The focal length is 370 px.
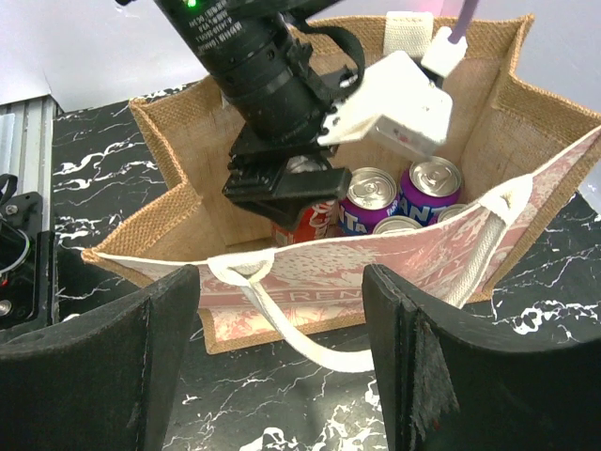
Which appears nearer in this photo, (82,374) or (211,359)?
(82,374)

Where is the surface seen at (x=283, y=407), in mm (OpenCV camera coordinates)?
(-19, 188, 387)

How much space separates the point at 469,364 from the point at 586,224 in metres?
0.547

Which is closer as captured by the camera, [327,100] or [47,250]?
[327,100]

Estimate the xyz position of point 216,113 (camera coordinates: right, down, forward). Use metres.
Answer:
(-0.068, -0.092, 0.294)

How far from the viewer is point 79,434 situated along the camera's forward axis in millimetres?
68

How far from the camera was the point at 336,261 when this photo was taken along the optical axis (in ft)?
0.775

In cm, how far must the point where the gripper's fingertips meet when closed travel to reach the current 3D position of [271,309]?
9.6

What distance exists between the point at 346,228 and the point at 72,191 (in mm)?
411

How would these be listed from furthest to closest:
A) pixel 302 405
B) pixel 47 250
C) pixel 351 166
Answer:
1. pixel 47 250
2. pixel 351 166
3. pixel 302 405

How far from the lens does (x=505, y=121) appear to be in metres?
0.282

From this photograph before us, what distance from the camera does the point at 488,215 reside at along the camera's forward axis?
0.731 ft

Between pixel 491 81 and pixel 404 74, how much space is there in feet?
0.483

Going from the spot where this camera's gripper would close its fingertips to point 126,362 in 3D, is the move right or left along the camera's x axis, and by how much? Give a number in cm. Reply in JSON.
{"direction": "left", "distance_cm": 3.2}

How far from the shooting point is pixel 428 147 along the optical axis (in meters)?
0.221

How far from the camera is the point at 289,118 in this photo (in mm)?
241

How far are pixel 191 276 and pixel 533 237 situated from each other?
0.306 m

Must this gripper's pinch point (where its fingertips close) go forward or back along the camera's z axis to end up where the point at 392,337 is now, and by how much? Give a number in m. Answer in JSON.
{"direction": "back", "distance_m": 0.035}

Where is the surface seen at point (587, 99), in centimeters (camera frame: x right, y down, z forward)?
(38.2, -17.3, 48.8)

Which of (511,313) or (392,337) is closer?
(392,337)

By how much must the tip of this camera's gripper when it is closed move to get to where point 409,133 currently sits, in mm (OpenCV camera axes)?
(71, -72, 65)

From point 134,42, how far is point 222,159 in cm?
41.2

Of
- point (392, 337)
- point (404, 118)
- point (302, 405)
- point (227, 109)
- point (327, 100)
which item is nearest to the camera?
point (392, 337)

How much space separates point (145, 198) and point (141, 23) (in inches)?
11.35

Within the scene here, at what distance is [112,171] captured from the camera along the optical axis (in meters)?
0.555

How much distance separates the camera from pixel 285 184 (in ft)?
0.844

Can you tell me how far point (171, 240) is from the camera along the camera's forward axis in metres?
0.249
